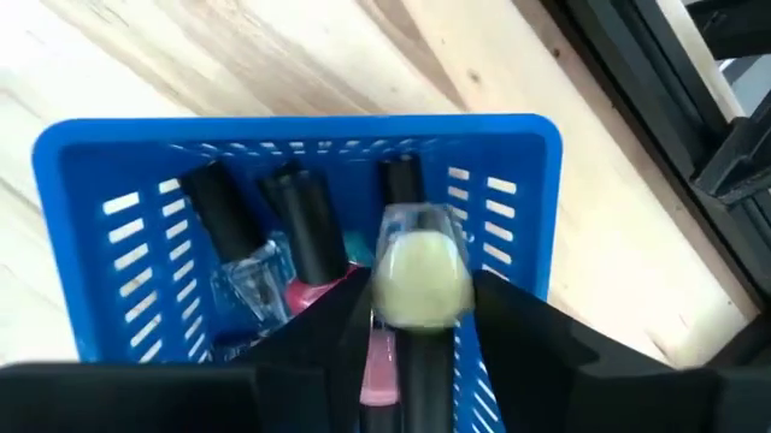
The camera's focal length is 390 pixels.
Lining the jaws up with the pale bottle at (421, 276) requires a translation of 2 millimetres to the left and 10 millimetres up.
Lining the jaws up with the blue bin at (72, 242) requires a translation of 75 millimetres to the left and 23 millimetres up.
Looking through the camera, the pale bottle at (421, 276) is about 93 millimetres away.
